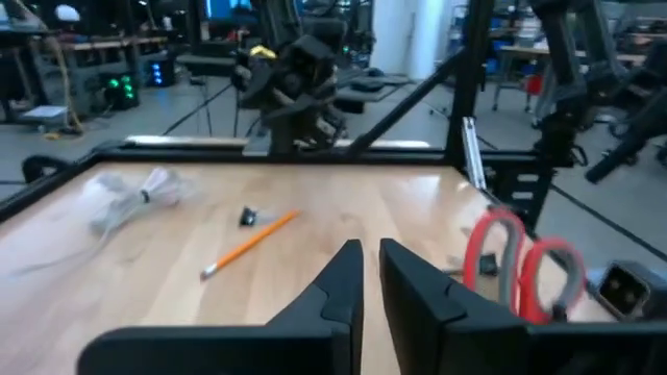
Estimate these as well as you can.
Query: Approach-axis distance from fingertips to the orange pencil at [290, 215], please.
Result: Looks like 363 mm.
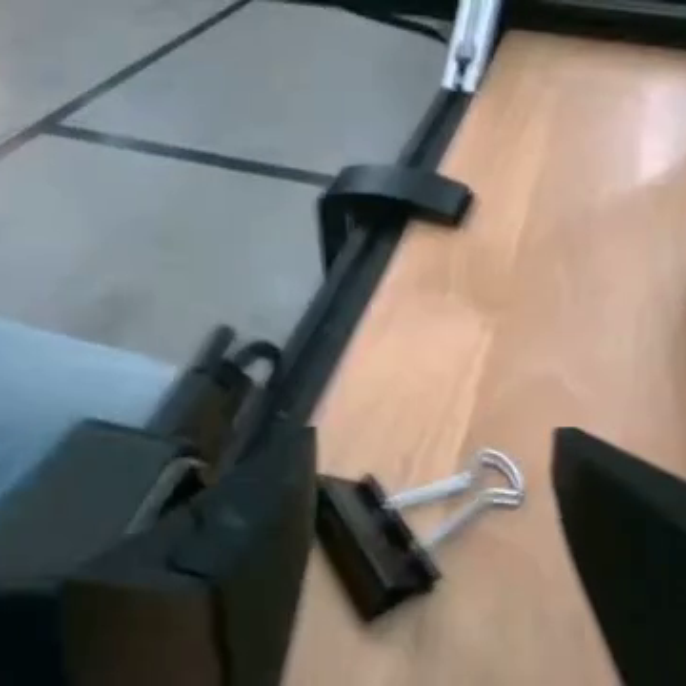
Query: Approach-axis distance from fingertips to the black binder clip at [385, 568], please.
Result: Looks like 23 mm.
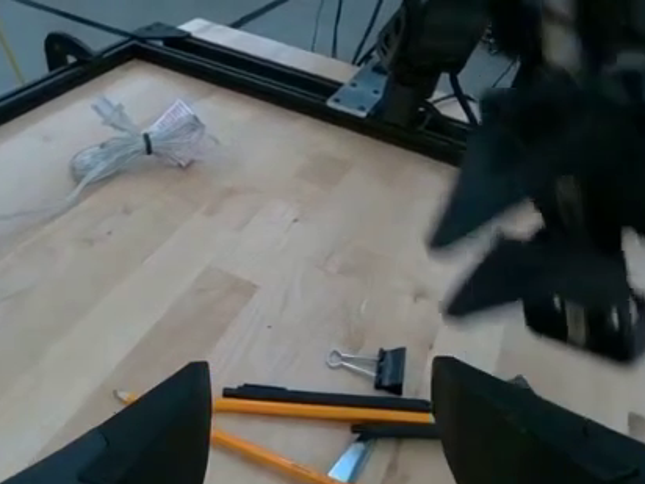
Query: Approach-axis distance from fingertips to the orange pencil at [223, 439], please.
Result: Looks like 164 mm.
